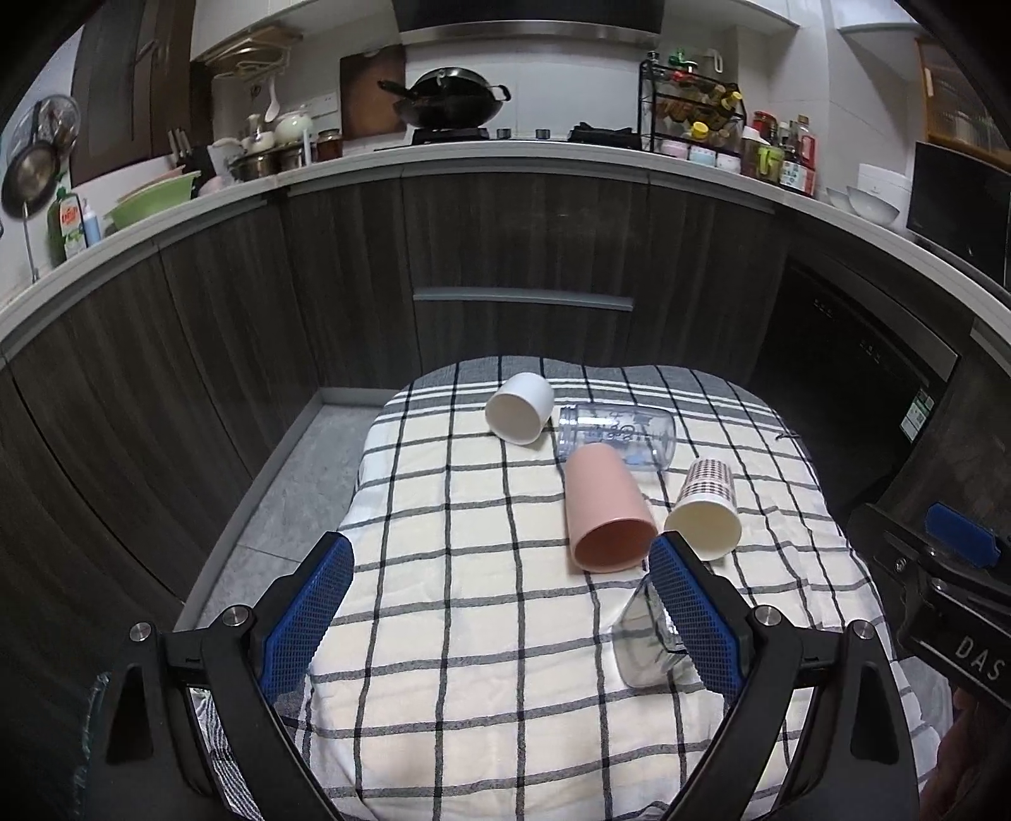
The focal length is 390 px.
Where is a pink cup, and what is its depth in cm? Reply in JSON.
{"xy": [626, 537], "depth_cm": 32.2}
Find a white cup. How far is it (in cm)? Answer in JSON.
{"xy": [517, 412], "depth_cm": 42.5}
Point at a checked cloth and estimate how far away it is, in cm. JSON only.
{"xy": [465, 688], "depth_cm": 24.2}
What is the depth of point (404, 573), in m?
0.32
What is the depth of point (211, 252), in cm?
64.0
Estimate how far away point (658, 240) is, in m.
0.83
